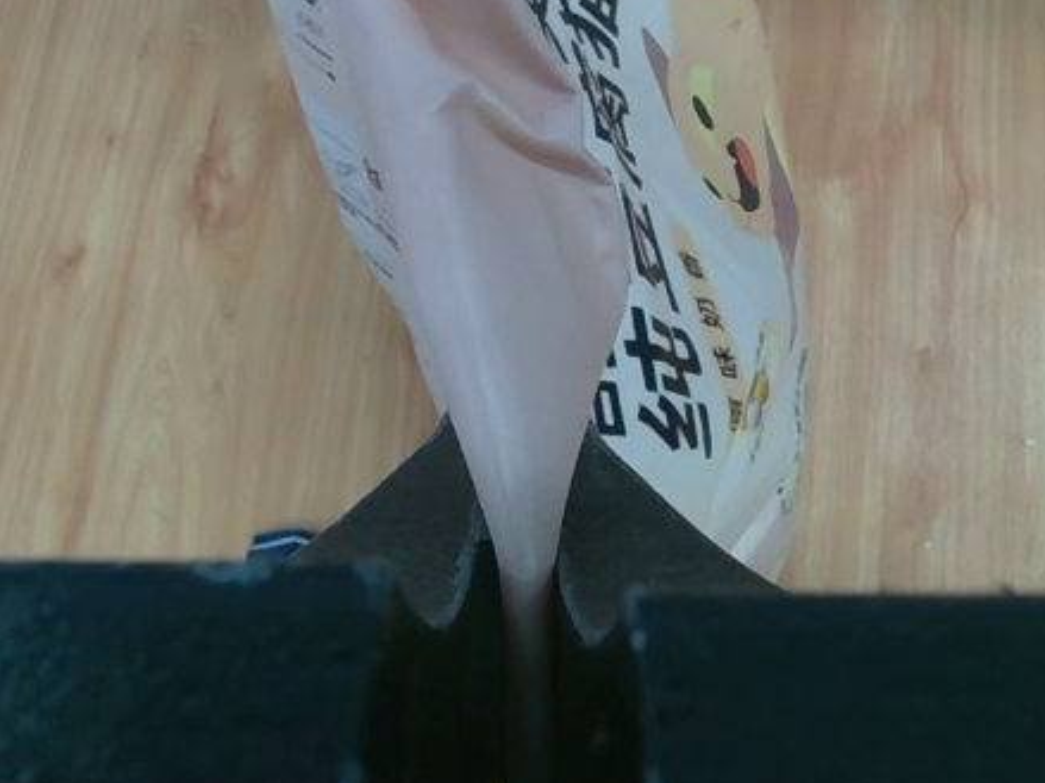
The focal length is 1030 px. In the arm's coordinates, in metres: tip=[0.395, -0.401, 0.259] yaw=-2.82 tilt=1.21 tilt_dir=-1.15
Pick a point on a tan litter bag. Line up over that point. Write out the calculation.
Tan litter bag: at (548, 234)
Spot straight below the gripper: (691, 500)
Error right in the image ≈ 0.014 m (measured parallel to the ground, though from here the point appears left of the landing spot)
Error up in the image ≈ 0.008 m
Image right, in the arm's axes = (cos(yaw), sin(yaw)) = (cos(-2.82), sin(-2.82)) = (-0.949, -0.316)
Image up, in the arm's axes = (-sin(yaw), cos(yaw)) = (0.316, -0.949)
Move = error right × image right + error up × image up = 0.014 × (-0.949, -0.316) + 0.008 × (0.316, -0.949) = (-0.011, -0.012) m
Goal = tip + move = (0.395, -0.401) + (-0.011, -0.012) = (0.384, -0.413) m
Distance to move = √((-0.011)² + (-0.012)²) = 0.016 m
Lined up already (within 0.02 m)? 0.016 < 0.02, so yes
